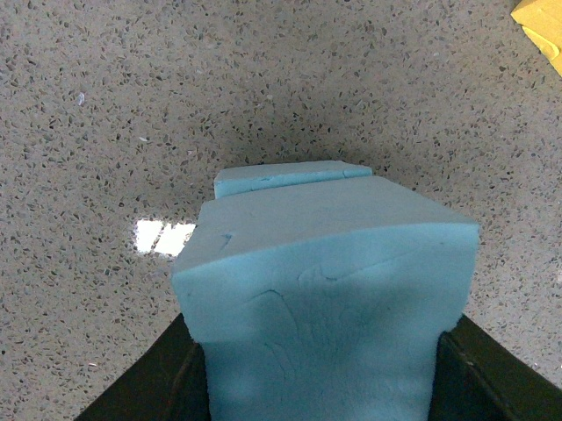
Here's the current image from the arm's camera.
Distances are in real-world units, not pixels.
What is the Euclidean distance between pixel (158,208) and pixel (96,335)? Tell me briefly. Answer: roughly 7.7cm
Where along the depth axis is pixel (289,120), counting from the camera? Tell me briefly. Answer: About 17.6cm.
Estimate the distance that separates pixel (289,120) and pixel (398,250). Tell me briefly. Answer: Approximately 12.3cm.
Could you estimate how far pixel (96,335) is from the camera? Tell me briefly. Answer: It's about 18.5cm away.
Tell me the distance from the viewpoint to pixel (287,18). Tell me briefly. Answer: Somewhere near 16.9cm.
